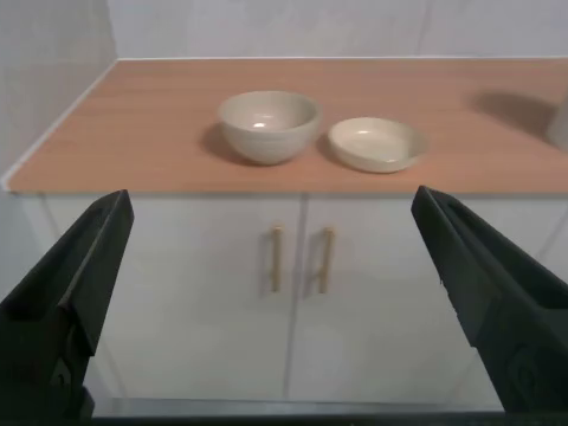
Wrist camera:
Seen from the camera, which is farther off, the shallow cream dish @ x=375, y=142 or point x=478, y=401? point x=478, y=401
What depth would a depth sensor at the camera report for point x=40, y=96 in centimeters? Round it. about 58 cm
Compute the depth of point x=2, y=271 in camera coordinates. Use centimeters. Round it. about 50 cm
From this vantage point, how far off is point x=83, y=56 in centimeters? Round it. about 72 cm
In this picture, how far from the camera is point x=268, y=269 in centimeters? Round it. about 64 cm
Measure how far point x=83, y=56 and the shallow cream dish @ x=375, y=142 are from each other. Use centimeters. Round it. about 58 cm
